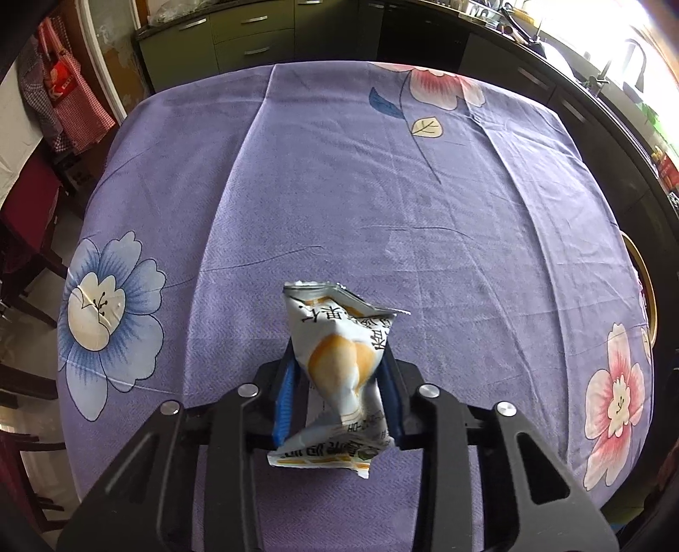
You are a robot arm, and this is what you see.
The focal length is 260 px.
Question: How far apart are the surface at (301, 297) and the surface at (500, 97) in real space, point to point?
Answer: 15.1 inches

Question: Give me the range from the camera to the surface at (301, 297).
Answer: 4.1 inches

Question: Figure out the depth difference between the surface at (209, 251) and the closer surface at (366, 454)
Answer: 2.3 inches

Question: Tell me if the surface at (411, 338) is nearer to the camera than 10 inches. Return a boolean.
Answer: true

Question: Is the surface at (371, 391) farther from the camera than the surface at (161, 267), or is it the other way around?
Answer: the surface at (161, 267)

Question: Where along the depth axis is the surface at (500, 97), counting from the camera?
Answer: 9.7 inches

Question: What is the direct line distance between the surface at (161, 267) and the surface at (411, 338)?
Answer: 6.2 inches

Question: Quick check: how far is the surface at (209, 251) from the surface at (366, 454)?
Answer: 5.5 inches

